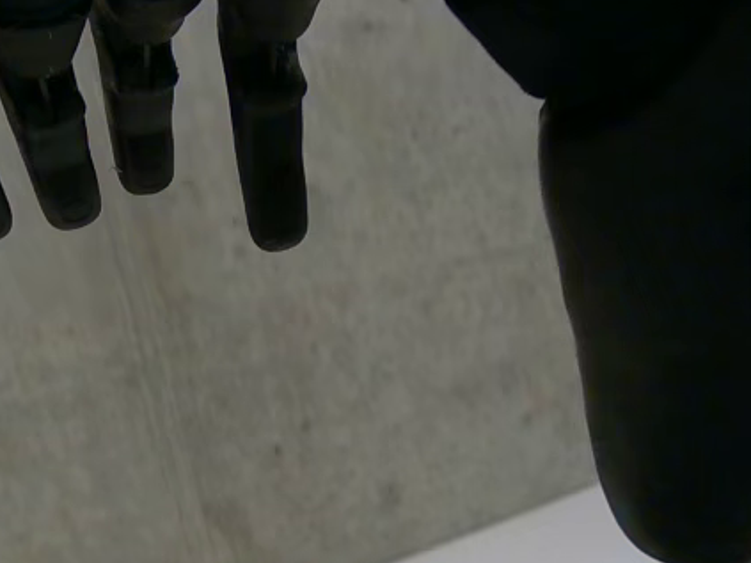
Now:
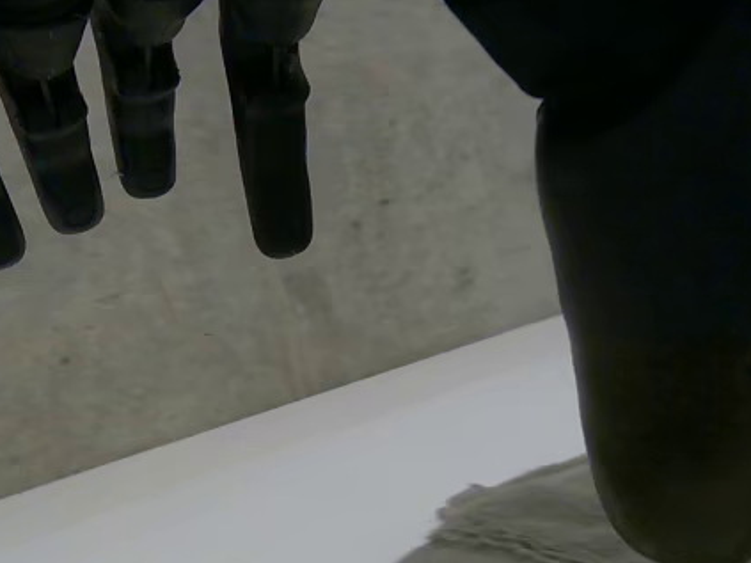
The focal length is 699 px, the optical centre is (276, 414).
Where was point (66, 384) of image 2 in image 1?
out of view
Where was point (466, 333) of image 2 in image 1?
[394, 550]
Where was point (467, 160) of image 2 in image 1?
[391, 381]
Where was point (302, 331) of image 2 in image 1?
[221, 559]
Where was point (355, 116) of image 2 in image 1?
[276, 346]
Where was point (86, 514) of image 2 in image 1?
out of view
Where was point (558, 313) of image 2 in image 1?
[491, 523]
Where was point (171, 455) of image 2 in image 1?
out of view
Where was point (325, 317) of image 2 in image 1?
[245, 543]
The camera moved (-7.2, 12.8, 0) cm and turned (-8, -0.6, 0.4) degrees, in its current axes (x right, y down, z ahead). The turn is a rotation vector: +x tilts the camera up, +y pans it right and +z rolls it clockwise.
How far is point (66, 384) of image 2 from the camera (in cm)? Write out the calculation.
Match in image 1: out of view, so can't triangulate
Depth ≈ 61.5 cm
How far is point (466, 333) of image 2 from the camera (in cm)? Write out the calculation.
Match in image 1: (394, 550)
Lens distortion: small
With the camera's turn undone = (394, 550) rotated by (8, 0.6, -0.4) degrees = (400, 450)
Disparity in y = 450 − 333 = 117 px
Pixels from centre = 450 − 414 = 36 px
Depth = (focal length × move down − pixels from centre × move ahead) / disparity = (699 × 12.8 − 36 × 0) / 117 = (8947.2 − 0) / 117 = 8947.2 / 117 = 76.5 cm
